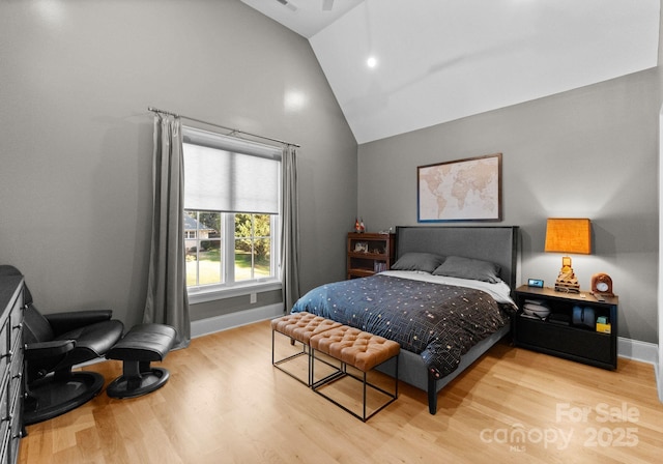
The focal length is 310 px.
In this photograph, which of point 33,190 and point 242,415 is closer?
point 242,415

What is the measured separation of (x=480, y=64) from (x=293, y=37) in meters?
2.48

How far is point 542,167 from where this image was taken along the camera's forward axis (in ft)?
11.4

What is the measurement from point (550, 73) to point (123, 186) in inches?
176

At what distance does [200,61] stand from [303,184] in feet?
6.21

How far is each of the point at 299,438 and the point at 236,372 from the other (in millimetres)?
1033

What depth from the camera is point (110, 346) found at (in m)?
2.20

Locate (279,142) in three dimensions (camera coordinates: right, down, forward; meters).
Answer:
(-0.69, -1.18, 4.07)

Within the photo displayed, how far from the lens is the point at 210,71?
11.4ft

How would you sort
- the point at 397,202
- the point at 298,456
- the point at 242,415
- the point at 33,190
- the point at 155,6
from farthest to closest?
the point at 397,202
the point at 155,6
the point at 33,190
the point at 242,415
the point at 298,456

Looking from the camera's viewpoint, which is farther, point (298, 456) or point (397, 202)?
point (397, 202)

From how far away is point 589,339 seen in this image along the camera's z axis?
108 inches

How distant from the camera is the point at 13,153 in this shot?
2385mm

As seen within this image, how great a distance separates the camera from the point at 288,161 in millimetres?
4082

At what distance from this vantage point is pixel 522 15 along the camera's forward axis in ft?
9.85

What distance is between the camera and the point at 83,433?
6.04 ft

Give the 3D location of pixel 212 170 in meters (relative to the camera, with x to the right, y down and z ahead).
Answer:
(-1.36, -0.71, 3.53)

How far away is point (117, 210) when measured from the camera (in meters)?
2.86

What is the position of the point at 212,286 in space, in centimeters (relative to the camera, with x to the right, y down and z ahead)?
(-140, 64, 364)

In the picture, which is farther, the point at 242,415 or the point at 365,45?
the point at 365,45

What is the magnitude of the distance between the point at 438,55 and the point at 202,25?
8.92 feet

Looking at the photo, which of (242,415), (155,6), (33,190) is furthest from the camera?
(155,6)

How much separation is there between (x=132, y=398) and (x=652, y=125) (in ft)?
16.2
